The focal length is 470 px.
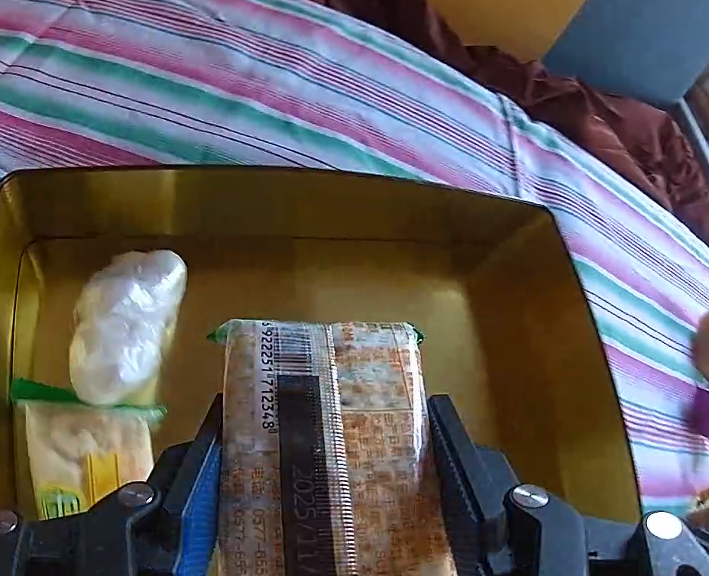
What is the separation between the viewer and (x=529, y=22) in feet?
2.486

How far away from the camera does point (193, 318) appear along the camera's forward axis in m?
0.195

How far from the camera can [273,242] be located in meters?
0.227

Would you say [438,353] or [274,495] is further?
[438,353]

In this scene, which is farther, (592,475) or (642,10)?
(642,10)

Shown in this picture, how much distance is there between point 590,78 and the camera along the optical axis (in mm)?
834

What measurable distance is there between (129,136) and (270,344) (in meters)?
0.173

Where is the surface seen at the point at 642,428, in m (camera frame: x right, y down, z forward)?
(0.215, 0.105, 0.292)

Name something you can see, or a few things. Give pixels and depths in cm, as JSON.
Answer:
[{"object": "cracker packet", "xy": [335, 511], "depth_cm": 8.6}, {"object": "gold tin", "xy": [587, 328], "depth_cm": 22.5}, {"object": "white pouch", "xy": [128, 328], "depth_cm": 14.7}]

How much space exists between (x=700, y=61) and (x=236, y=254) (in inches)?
44.02

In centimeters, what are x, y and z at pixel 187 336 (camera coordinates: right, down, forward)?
(-7.1, 2.1, 19.1)

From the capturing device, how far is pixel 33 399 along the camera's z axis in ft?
0.450

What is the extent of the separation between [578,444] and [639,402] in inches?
4.68

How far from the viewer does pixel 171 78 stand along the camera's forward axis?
24.5 cm

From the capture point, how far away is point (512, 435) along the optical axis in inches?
9.44

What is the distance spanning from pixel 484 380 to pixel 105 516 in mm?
215

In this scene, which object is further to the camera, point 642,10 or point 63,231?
point 642,10

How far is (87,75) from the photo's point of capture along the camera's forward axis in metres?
0.222
